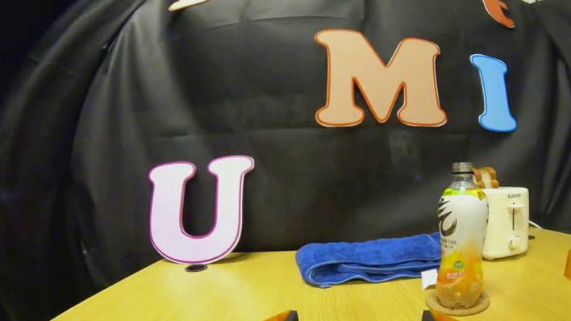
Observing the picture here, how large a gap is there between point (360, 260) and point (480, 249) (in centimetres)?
23.1

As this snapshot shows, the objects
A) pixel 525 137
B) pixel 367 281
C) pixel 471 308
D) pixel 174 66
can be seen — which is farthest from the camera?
pixel 174 66

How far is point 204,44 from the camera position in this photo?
684mm

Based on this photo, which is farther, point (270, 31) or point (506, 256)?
point (270, 31)

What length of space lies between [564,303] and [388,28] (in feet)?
2.678

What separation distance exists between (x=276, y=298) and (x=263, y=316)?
2.41 inches

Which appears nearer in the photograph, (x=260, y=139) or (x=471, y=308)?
(x=471, y=308)

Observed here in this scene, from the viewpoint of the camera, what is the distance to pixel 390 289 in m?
0.307

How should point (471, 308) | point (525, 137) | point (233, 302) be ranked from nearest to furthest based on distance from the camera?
1. point (471, 308)
2. point (233, 302)
3. point (525, 137)

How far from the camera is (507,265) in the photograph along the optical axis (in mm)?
289

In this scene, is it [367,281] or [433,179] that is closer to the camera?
[367,281]

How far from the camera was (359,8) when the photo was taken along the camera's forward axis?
659mm

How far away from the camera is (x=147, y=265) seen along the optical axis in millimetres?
559

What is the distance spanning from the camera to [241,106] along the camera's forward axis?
64.6 cm

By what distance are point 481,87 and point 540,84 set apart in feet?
0.805

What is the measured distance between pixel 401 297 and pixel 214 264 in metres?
0.412

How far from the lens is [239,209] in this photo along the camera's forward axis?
0.591 m

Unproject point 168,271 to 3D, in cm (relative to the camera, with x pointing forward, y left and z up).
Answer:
(48.1, 27.5, -24.9)

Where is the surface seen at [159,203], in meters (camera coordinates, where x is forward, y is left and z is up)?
(0.607, 0.333, -0.105)

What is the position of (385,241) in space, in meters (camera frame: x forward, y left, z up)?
(0.473, -0.201, -0.187)

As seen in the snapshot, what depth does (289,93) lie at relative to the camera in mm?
635

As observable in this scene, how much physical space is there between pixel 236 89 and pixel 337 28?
0.337m

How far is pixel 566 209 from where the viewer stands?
40.1 centimetres
